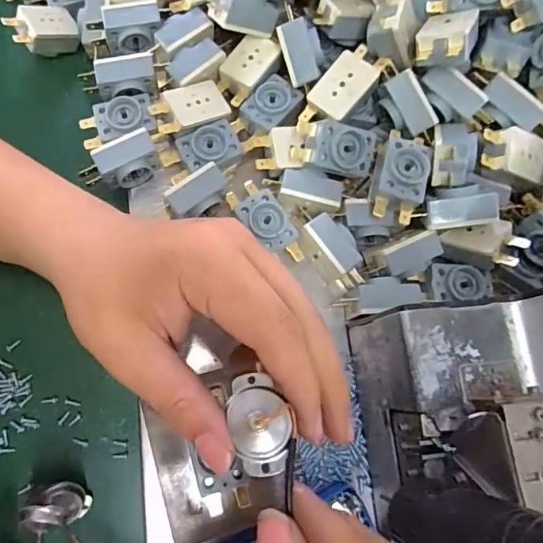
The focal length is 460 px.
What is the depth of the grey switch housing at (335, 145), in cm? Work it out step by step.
Opposite edges: (305, 140), (373, 159)
Actual size ≈ 4.2 cm
Size in the image = √((373 - 305)² + (159 - 140)²) = 71 px
Depth = focal length · actual size / size in the image = 460 · 4.2 / 71 = 27.2 cm
